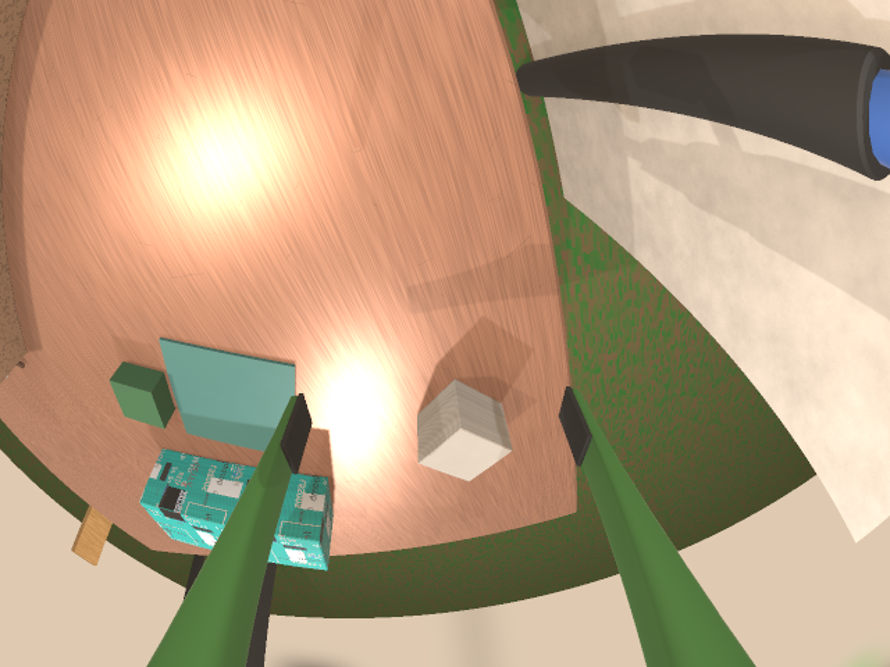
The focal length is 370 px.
- Does the extended centerline of the gripper come within 2.2cm of the block at (462, 432)?
- No.
- Depth reading at the box at (212, 495)?
- 20.6cm.
- Does the block at (142, 393) sit on the left-hand side of the gripper in this picture?
- Yes.
